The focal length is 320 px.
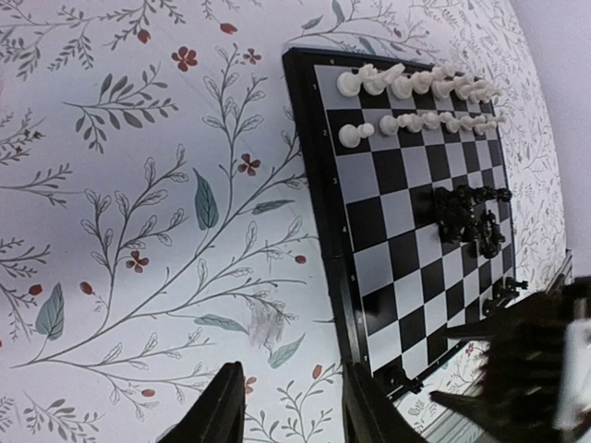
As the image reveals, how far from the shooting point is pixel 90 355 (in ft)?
0.456

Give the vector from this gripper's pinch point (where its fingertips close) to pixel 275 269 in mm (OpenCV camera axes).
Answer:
(-11, -19, 101)

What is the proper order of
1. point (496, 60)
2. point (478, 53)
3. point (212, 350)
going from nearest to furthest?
point (212, 350) < point (478, 53) < point (496, 60)

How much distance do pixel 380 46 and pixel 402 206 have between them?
147 mm

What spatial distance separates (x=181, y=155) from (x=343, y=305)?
0.452 feet

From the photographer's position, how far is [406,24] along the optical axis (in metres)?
0.270

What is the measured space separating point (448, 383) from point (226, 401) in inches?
12.46

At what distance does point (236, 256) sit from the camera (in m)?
0.183

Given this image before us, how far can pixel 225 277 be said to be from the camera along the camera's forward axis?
18.0 centimetres

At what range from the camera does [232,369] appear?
3.40 inches

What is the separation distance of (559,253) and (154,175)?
2.378 ft

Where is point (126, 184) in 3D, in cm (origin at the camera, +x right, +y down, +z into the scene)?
(-9.1, -1.8, 15.4)

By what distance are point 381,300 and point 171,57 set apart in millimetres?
214

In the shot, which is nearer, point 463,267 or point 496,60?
point 463,267

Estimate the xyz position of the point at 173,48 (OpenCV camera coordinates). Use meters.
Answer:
(-0.074, -0.104, 0.166)

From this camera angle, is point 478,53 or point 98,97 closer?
point 98,97

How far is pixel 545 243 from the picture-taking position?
0.441 metres

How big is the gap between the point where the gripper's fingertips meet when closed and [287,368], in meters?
0.115

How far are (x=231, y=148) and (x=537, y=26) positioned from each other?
748 mm

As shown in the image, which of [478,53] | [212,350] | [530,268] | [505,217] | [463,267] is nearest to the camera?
[212,350]

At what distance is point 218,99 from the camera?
180 millimetres

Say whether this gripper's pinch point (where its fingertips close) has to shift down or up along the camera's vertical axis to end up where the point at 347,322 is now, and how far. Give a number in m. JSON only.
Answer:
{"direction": "down", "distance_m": 0.019}

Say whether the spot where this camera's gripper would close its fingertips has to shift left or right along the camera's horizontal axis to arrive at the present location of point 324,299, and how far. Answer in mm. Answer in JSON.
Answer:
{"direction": "right", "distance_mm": 21}

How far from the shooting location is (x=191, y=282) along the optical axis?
0.170 metres

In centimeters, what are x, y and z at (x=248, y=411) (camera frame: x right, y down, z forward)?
(-3.0, 13.0, 18.2)

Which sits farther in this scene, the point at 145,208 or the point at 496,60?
the point at 496,60

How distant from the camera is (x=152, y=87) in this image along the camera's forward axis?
161mm
